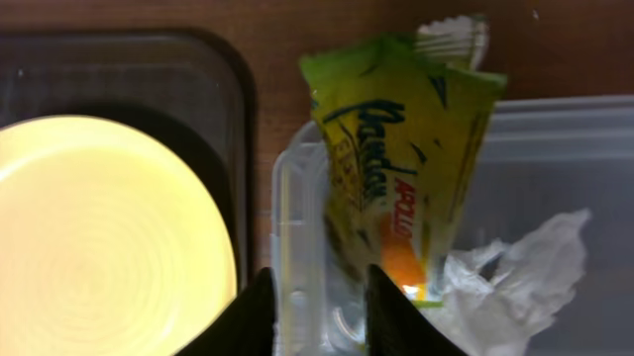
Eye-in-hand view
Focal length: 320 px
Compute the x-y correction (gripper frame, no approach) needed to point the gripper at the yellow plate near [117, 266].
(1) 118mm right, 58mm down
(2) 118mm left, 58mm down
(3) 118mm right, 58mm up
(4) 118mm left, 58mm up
(2)
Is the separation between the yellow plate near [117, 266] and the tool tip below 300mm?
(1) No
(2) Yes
(2)
